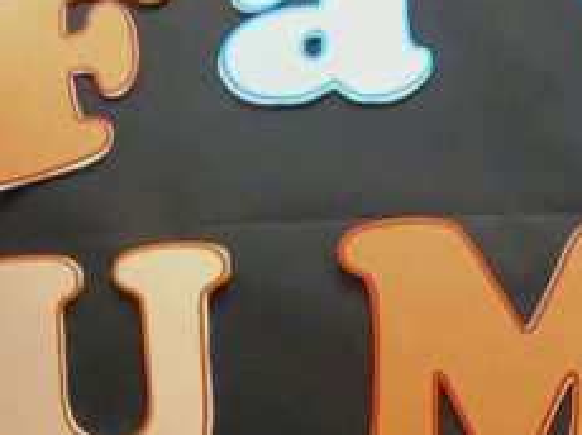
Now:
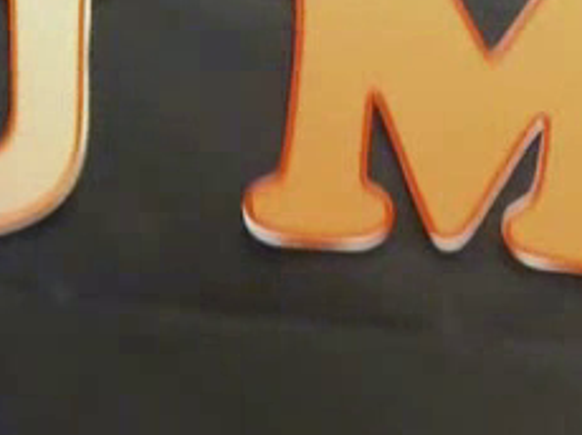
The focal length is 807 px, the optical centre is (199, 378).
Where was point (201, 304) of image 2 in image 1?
out of view
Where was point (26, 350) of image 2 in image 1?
out of view
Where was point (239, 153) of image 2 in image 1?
[336, 432]
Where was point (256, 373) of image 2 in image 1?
out of view
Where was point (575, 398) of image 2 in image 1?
out of view
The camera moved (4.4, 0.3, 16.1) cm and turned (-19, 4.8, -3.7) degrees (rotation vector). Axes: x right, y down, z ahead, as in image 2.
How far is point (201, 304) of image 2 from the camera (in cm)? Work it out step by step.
In image 1: out of view, so can't triangulate
Estimated depth ≈ 69.1 cm
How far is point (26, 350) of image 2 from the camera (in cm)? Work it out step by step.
In image 1: out of view, so can't triangulate
Estimated depth ≈ 74.8 cm
